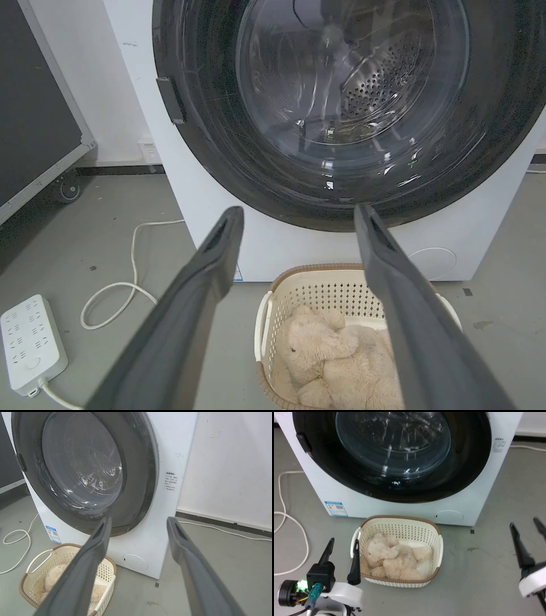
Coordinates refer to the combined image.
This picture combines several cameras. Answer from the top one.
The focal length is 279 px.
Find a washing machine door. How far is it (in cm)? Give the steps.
Position in the image: (211, 148)
Opposite edges: (184, 116), (538, 116)
Size in the image = 538 - 184 = 354 px
Physical size: about 46.6 cm
Distance = focal length * physical size / size in the image = 279 * 46.6 / 354 = 36.7 cm
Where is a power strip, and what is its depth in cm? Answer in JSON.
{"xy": [30, 342], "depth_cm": 56.7}
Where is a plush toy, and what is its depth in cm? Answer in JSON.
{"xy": [327, 359], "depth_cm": 43.9}
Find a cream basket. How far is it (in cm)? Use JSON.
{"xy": [309, 290], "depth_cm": 54.6}
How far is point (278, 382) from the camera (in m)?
0.427
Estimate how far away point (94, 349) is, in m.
0.576
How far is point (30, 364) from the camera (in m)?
0.528
